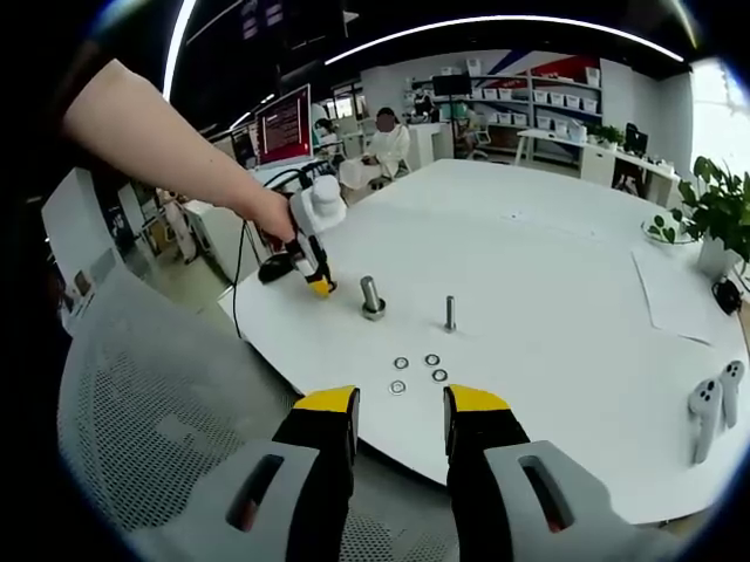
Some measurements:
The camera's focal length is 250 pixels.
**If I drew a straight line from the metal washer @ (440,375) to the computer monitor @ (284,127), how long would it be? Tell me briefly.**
It's about 32.3 inches.

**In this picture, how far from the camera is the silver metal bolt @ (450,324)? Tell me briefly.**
The depth is 12.9 inches.

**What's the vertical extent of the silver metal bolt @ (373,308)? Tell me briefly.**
Its top is 2.5 inches up.

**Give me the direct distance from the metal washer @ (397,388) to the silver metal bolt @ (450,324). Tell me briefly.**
Straight line: 4.4 inches.

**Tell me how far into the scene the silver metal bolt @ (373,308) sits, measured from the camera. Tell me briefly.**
14.4 inches from the camera.

